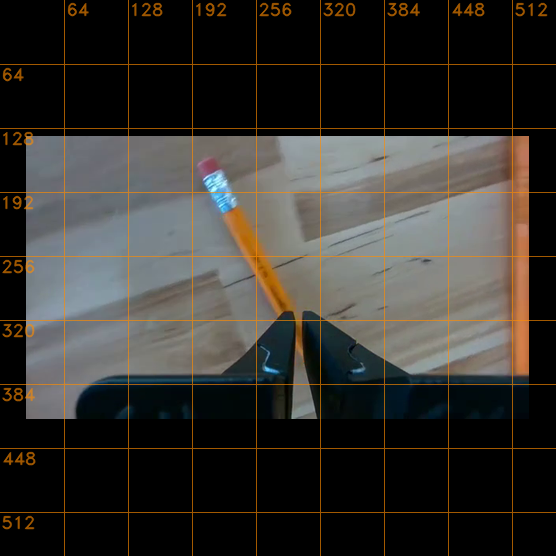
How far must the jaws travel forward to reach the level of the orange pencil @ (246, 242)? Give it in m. around 0.009 metres
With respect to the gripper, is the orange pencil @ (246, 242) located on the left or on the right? left
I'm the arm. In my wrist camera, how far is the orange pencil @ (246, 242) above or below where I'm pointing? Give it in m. up 0.034 metres
